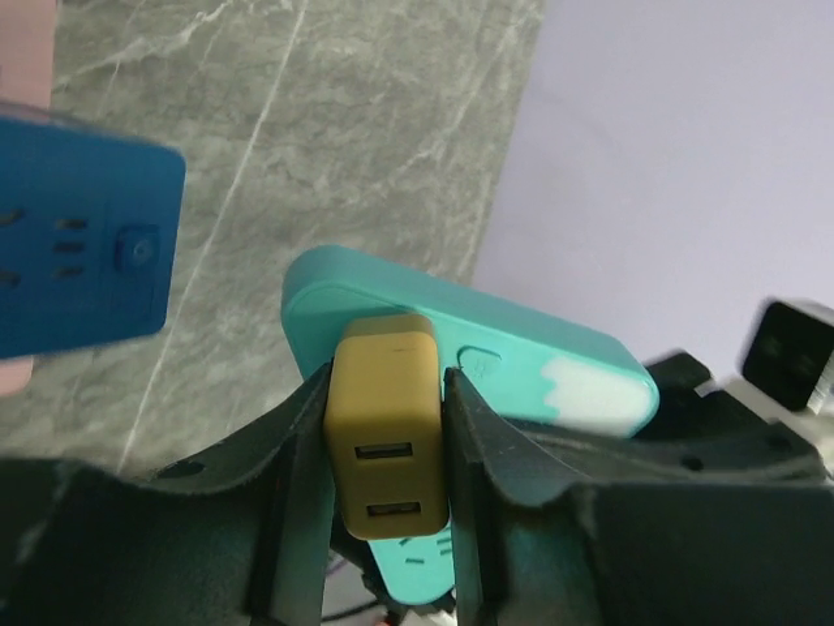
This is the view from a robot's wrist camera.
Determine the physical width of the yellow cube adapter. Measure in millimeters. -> About 25 millimeters.
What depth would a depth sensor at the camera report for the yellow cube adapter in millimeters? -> About 110 millimeters.
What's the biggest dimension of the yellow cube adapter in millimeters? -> About 57 millimeters.
